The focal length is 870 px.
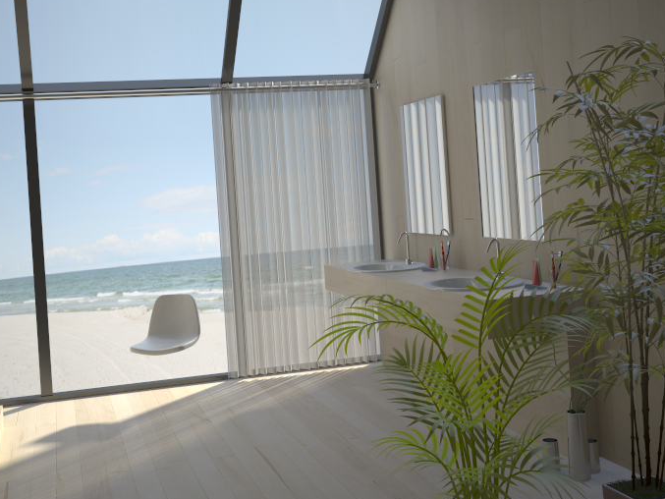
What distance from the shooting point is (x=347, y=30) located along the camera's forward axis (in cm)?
1620

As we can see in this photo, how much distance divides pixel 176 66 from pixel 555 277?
42.5 feet

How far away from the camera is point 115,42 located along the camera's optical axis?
15735 mm

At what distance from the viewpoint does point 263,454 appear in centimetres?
446

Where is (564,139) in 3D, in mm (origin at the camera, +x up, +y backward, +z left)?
(524, -4181, -1102)

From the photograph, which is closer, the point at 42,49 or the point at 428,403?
the point at 428,403

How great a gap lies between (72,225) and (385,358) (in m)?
10.7

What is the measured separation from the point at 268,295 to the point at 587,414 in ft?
8.71

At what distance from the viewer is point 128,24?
15.8 metres

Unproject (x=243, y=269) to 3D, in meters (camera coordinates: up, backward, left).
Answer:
(-0.14, -6.17, 0.64)

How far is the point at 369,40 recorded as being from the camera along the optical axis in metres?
16.2

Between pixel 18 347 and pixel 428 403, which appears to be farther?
pixel 18 347

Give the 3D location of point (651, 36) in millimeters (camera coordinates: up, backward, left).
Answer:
(858, -3524, -1284)

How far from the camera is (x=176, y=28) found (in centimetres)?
1593

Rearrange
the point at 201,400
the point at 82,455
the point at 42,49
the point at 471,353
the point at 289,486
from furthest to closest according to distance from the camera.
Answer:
the point at 42,49 > the point at 201,400 > the point at 471,353 > the point at 82,455 > the point at 289,486

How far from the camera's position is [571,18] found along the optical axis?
4.02 meters

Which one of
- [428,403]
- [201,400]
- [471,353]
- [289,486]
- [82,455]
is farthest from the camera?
[201,400]

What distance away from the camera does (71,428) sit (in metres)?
5.14

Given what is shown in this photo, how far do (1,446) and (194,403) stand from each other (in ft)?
4.06

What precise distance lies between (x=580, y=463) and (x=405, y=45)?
3092 millimetres

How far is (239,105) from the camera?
608 centimetres

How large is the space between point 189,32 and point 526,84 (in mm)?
12525
